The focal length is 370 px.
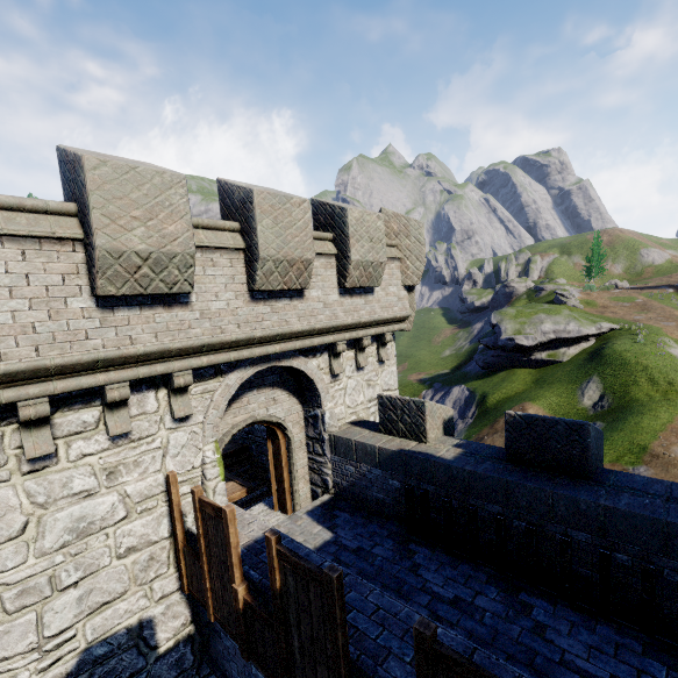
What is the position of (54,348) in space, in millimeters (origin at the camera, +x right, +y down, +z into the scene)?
(-3821, 129, 5094)

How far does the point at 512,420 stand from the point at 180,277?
20.4 feet

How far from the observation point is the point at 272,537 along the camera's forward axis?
4331 mm

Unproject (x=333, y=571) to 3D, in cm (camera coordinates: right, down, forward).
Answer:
(-5, 233, 369)

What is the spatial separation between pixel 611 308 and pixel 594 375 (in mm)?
21225

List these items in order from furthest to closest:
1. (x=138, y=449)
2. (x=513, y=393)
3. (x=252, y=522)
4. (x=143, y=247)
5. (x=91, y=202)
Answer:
(x=513, y=393)
(x=252, y=522)
(x=138, y=449)
(x=143, y=247)
(x=91, y=202)

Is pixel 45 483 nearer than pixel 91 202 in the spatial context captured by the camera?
No

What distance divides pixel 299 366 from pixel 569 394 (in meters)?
36.7

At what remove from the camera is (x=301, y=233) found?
7509 millimetres

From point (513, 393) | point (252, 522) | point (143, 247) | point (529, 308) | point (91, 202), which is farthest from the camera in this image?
point (529, 308)

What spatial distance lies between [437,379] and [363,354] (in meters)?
49.5

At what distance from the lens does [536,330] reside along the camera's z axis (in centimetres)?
4405

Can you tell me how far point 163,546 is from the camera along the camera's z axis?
659 centimetres

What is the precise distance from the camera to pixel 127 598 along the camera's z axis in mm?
6176

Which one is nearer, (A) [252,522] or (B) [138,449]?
(B) [138,449]

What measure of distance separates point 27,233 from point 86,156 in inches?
48.4

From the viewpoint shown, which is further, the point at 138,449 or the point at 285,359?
the point at 285,359

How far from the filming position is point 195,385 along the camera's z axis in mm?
7002

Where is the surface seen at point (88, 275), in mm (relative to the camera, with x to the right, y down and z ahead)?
(-3512, -896, 5343)

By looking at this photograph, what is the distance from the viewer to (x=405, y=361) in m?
72.8

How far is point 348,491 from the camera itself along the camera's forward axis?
9072 mm

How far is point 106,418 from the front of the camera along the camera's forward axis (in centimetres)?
586

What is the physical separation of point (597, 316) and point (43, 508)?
57688 millimetres
